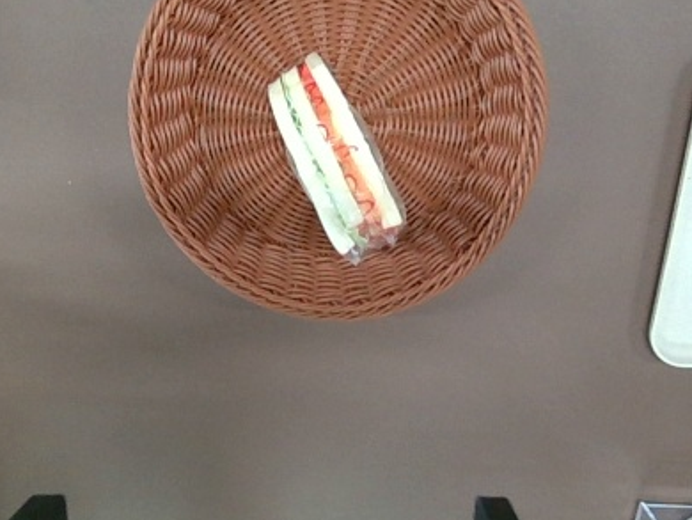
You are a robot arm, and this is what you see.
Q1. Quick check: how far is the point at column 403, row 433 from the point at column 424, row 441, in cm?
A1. 2.1

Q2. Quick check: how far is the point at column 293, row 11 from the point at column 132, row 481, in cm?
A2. 44.3

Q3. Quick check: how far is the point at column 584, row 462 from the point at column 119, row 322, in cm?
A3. 44.1

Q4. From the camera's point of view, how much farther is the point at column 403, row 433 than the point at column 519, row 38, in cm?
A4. 15.9

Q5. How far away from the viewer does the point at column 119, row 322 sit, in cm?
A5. 58.7

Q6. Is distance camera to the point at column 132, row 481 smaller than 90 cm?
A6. Yep

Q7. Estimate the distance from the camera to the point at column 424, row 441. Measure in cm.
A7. 62.8

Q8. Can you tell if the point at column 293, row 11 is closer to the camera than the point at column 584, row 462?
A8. Yep

